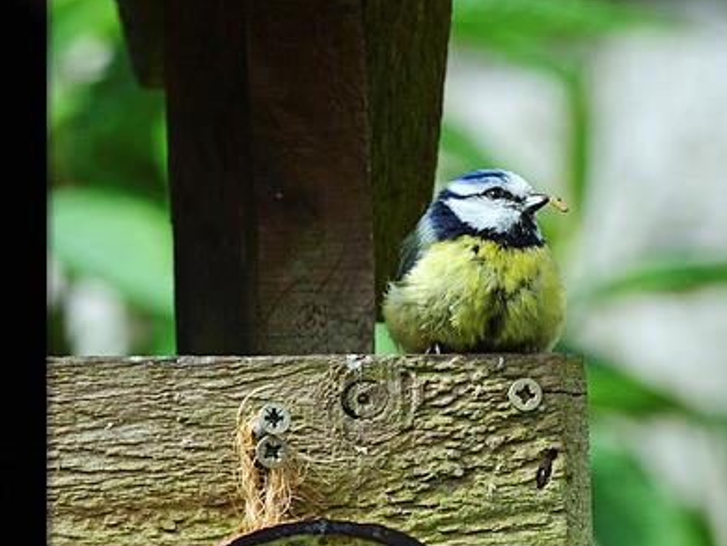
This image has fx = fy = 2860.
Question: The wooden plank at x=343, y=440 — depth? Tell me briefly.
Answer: Depth: 81.9 cm.

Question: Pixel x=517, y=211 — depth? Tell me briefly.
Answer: Depth: 95.6 cm.

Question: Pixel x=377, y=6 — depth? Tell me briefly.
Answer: Depth: 98.5 cm.

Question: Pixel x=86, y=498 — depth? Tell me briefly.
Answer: Depth: 81.5 cm.

